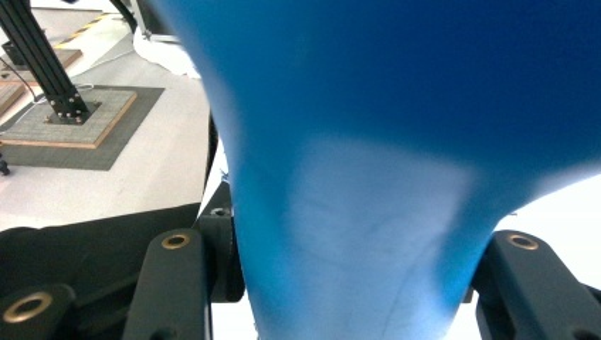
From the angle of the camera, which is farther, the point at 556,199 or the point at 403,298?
the point at 556,199

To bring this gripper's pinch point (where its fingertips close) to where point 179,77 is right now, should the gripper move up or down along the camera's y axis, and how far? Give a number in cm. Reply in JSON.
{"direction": "up", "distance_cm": 51.3}

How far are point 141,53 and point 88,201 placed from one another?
1144 millimetres

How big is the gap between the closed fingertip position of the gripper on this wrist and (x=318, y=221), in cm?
5.7

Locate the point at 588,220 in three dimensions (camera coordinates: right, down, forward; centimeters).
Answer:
(23.3, 4.1, 24.7)

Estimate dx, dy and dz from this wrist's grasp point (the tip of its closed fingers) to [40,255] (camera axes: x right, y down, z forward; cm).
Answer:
(-28.4, 8.5, 21.2)

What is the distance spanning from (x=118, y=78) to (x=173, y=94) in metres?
0.390

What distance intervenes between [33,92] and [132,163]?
816 millimetres

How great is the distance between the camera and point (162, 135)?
1.325 m

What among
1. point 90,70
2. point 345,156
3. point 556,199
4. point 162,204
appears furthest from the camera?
point 90,70

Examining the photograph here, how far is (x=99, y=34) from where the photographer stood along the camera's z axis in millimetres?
2102

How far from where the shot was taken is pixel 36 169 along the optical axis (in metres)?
1.187

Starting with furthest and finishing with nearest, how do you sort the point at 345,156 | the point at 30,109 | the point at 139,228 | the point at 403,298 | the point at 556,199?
the point at 30,109 > the point at 139,228 > the point at 556,199 > the point at 403,298 > the point at 345,156

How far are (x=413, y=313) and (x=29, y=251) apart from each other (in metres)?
0.412

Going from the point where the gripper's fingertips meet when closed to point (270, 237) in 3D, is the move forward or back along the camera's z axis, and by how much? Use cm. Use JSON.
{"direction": "back", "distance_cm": 5.0}

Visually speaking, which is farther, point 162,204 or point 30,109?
point 30,109

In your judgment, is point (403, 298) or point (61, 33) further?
point (61, 33)

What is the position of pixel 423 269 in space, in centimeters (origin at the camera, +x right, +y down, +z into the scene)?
(2.5, 2.0, 6.1)

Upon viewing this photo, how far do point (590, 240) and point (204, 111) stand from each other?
4.699ft

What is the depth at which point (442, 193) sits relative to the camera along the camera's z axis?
0.048 metres

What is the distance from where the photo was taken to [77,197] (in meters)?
1.083

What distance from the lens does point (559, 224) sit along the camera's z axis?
9.58 inches

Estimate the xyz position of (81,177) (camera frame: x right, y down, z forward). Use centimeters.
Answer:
(-82.3, 3.1, 115.3)

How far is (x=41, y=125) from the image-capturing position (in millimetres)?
1346

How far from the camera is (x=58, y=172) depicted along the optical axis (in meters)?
1.174

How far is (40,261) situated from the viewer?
320mm
